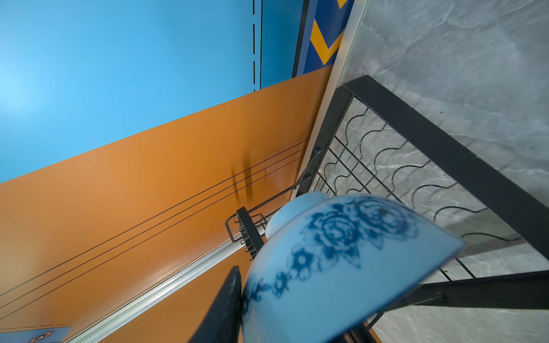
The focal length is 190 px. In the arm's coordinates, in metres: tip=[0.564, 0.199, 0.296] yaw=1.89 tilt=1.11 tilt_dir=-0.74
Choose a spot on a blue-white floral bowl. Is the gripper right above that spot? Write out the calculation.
Blue-white floral bowl: at (342, 267)
Spot straight below the gripper: (523, 99)
Error right in the image ≈ 0.015 m, ignoring height (the point only appears left of the landing spot because of the viewpoint)
Error up in the image ≈ 0.040 m, ignoring height (the point only appears below the landing spot because of the viewpoint)
Image right, in the arm's axes = (cos(yaw), sin(yaw)) = (cos(1.89), sin(1.89)) = (-0.314, 0.949)
Image up, in the arm's axes = (-sin(yaw), cos(yaw)) = (-0.949, -0.314)
Move = error right × image right + error up × image up = 0.015 × (-0.314, 0.949) + 0.040 × (-0.949, -0.314) = (-0.043, 0.002) m
Target = tip + move = (0.564, 0.199) + (-0.043, 0.002) = (0.521, 0.201) m
Length of the move = √((-0.043)² + 0.002²) = 0.043 m
Lined up (within 0.02 m)? 0.043 ≥ 0.02, so no
